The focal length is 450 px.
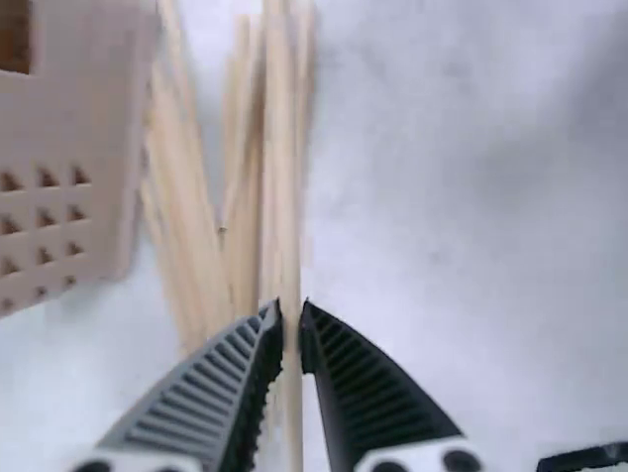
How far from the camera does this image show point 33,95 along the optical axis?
150mm

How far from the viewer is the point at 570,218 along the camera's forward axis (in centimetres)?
17.9

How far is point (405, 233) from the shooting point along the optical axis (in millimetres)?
193

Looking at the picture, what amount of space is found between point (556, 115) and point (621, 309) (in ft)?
0.272

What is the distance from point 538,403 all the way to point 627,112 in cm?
12.4

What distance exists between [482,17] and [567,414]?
16.9cm

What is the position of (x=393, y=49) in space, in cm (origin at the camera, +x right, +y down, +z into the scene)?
(3.2, -7.6, 18.2)

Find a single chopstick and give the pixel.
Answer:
[290,413]

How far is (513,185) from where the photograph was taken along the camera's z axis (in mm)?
180

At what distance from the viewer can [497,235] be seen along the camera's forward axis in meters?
0.186

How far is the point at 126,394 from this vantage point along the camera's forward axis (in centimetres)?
24.2

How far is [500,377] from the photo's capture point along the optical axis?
7.77 inches

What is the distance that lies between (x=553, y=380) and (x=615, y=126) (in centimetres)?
10.7

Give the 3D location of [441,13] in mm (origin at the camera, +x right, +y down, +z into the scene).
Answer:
(50, -87, 177)

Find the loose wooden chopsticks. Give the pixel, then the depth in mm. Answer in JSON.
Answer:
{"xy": [244, 196], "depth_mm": 205}

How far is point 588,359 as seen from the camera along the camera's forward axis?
0.188 m
